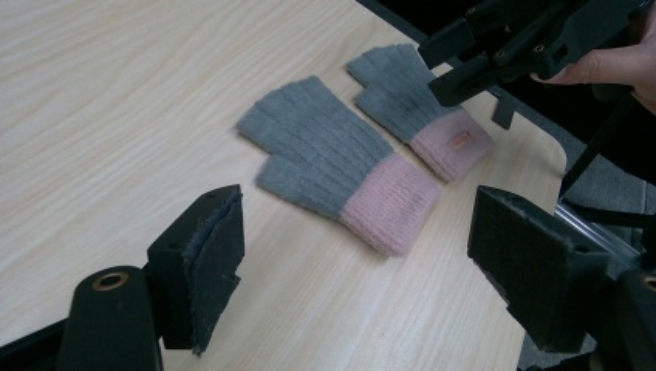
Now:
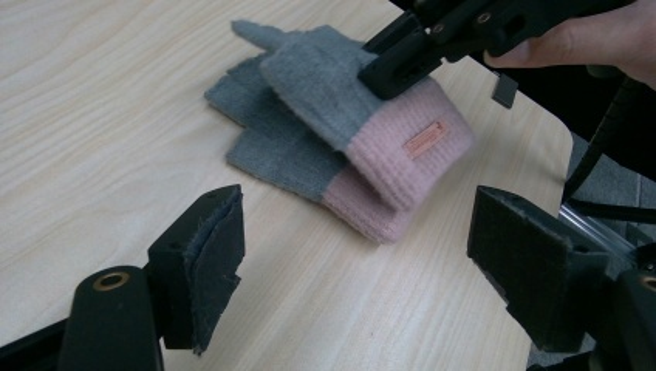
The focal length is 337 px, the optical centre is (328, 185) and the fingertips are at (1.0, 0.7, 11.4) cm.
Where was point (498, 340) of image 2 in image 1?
[493, 341]
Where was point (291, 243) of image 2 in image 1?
[313, 255]
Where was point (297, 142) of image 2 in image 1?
[318, 167]
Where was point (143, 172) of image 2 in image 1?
[185, 195]
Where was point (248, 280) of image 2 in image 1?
[277, 287]
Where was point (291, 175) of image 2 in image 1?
[313, 196]
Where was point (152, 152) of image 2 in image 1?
[193, 176]
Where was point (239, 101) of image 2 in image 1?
[266, 130]
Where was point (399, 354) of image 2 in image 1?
[406, 352]
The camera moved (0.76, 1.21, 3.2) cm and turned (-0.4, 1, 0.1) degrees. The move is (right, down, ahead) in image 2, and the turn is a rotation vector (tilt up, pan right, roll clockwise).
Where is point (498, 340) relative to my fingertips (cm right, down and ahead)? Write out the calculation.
In image 1: (493, 341)
Lens distortion: small
Corrected for the turn = (493, 341) rotated by (0.4, -1, -0.1) degrees = (486, 337)
Disparity in x = 486 - 498 = -12 px
Pixels from centre = 486 - 328 = 158 px
Depth = (focal length * move right - pixels from centre * move ahead) / disparity = (337 * 0.76 - 158 * 3.2) / (-12) = (256.12 - 505.6) / (-12) = -249.48 / (-12) = 20.8 cm
Right of the camera ≈ 10.7 cm
Down from the camera ≈ 9.7 cm
From the fingertips = (right, down, depth) - fingertips = (10.7, 9.7, 20.8) - (1.0, 0.7, 11.4) = (9.7, 9.0, 9.4) cm
Between the fingers? no
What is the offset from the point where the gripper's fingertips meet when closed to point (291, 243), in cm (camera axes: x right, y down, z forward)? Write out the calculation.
In image 1: (313, 255)
Lens distortion: small
Corrected for the turn = (313, 255) rotated by (0.4, -1, -0.1) degrees = (307, 253)
Disparity in x = 307 - 291 = 16 px
Pixels from centre = 307 - 328 = -21 px
Depth = (focal length * move right - pixels from centre * move ahead) / disparity = (337 * 0.76 - (-21) * 3.2) / 16 = (256.12 - (-67.2)) / 16 = 323.32 / 16 = 20.2 cm
Right of the camera = (x - centre x) * depth / focal length = (291 - 328) * 20.2 / 337 = -2.2 cm
Down from the camera = (y - centre y) * depth / focal length = (243 - 185) * 20.2 / 337 = 3.5 cm
From the fingertips = (right, down, depth) - fingertips = (-2.2, 3.5, 20.2) - (1.0, 0.7, 11.4) = (-3.2, 2.8, 8.8) cm
Between the fingers? no
